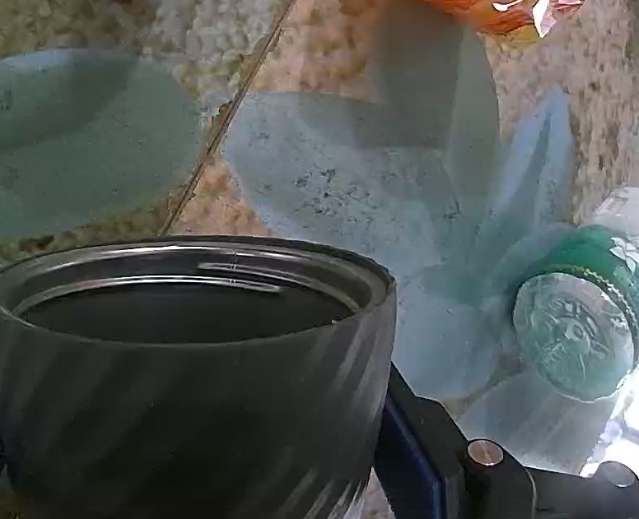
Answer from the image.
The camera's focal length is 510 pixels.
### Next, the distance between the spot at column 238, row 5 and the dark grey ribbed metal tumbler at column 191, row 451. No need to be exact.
Approximately 12 cm

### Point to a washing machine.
Not found

